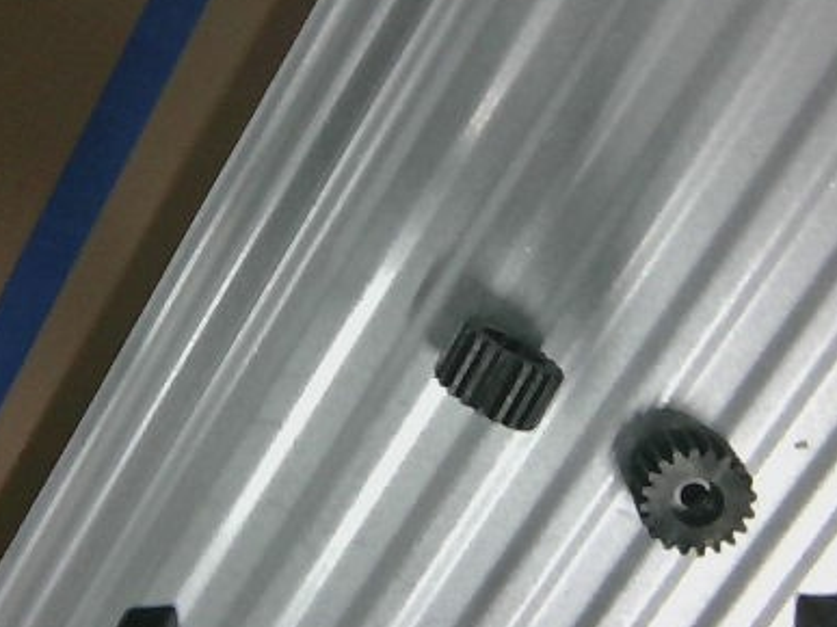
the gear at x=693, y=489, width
2.0 cm.
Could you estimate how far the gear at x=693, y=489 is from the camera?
18.9 cm.
